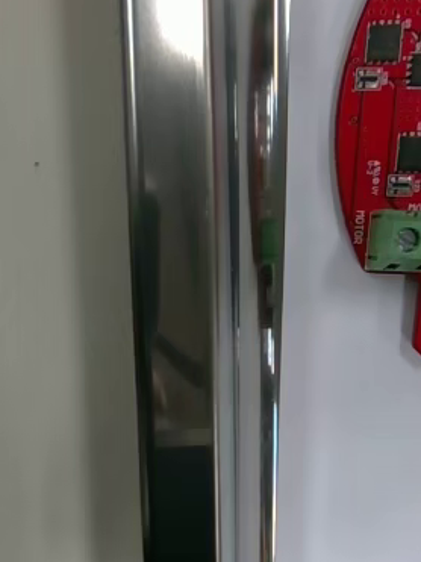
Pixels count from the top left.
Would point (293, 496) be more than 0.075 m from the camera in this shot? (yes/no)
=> yes
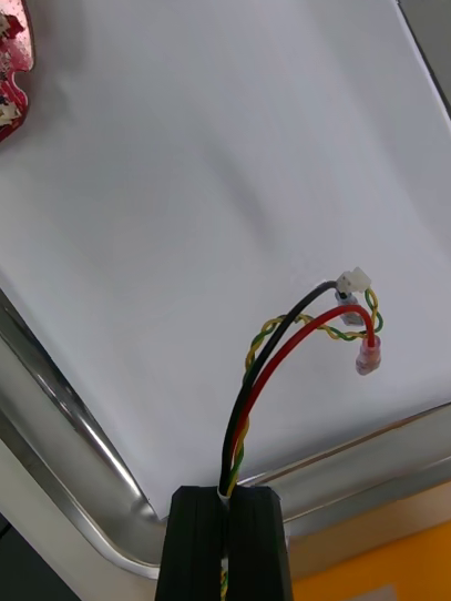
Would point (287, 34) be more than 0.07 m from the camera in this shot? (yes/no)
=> yes
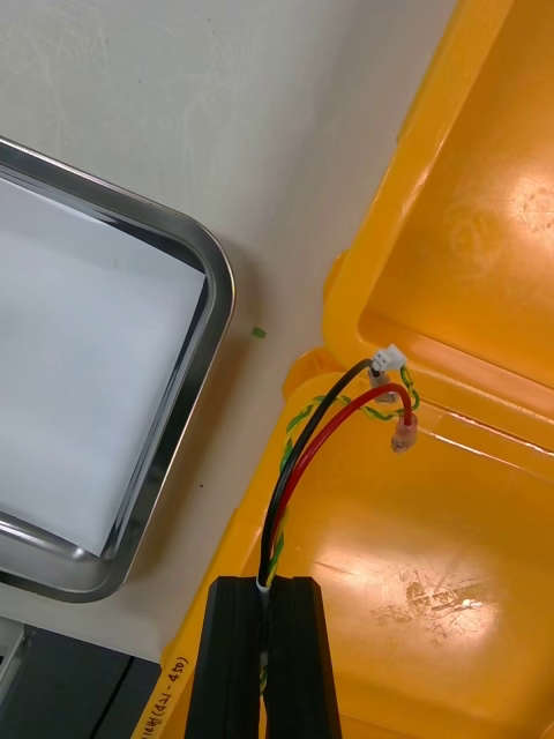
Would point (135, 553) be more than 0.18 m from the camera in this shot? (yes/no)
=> yes
